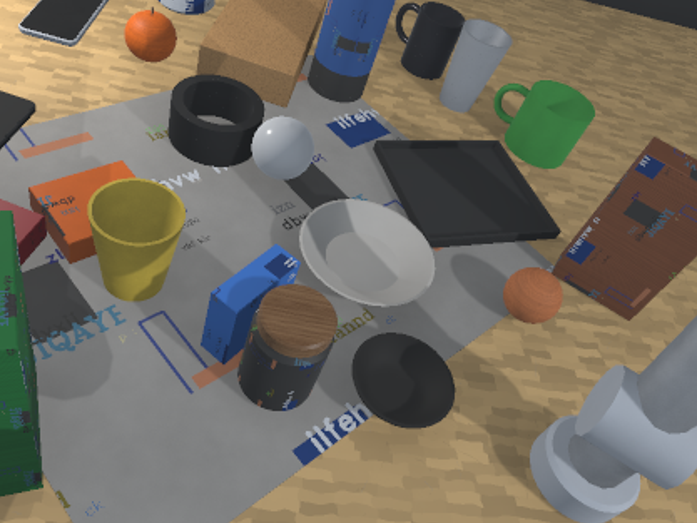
Camera distance of the jar seen at column 286, row 346 (mm)? Number only.
Answer: 450
What depth would a depth sensor at the camera report for the bowl seen at column 403, row 380 (mm)? Number only.
Answer: 569
Along the viewing direction, how far away is the spot at column 81, row 27 (mm)? Number only.
Answer: 770
Ranking the spot at column 29, row 112 and the spot at column 584, row 151 by distance from the camera, which comes out farther?
Answer: spot at column 584, row 151
From this vantage point, how far off is the spot at column 249, row 79 (mm)? Number only.
Answer: 767
